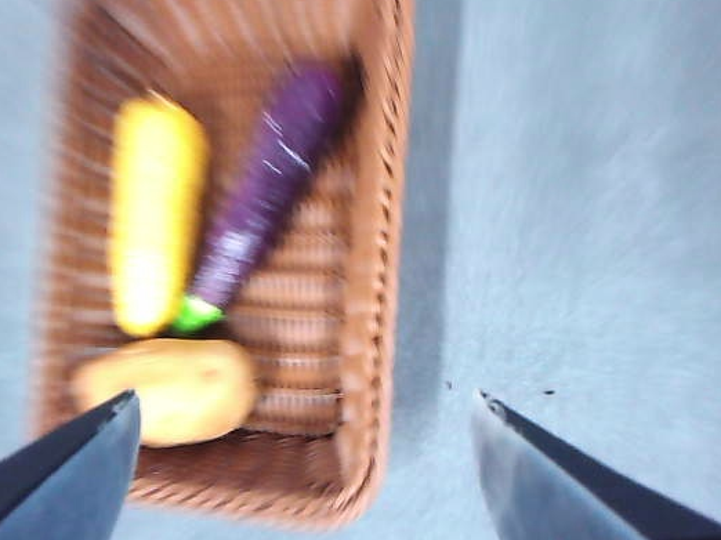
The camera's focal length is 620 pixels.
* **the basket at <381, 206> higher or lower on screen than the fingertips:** higher
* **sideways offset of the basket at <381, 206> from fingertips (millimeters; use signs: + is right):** 33
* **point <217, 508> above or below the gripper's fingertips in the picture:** below
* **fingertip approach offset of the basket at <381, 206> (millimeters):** 182
